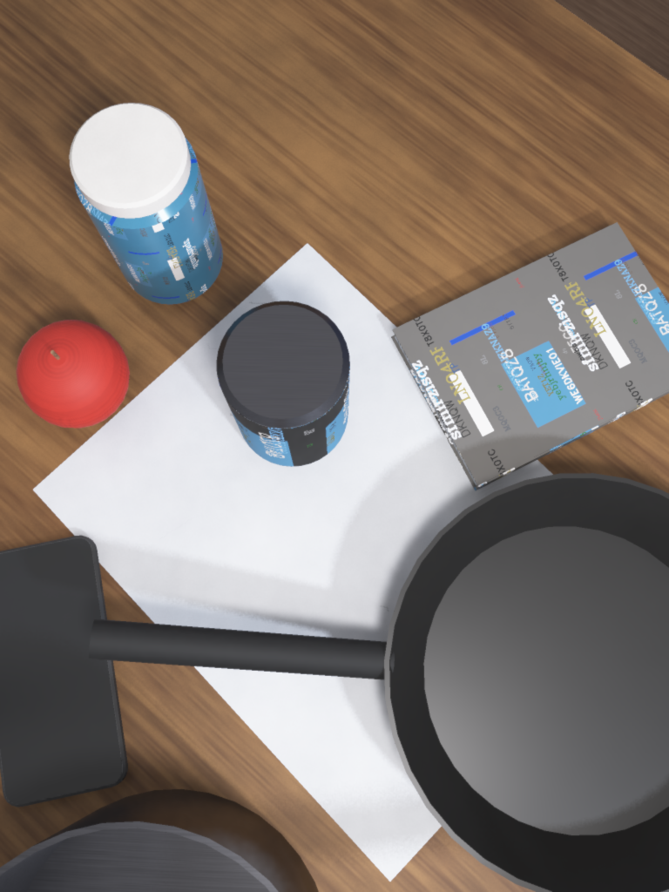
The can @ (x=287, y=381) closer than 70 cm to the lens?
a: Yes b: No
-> a
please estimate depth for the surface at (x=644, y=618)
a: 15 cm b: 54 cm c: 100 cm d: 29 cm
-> b
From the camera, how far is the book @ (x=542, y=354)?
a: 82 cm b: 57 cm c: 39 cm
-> b
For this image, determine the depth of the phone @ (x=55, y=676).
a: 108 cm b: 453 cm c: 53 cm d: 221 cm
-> c
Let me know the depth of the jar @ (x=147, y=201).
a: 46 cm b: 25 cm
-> a
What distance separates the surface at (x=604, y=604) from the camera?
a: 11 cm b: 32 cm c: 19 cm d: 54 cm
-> d
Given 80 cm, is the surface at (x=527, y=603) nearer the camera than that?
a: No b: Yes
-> b
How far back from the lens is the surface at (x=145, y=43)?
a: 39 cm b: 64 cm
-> b
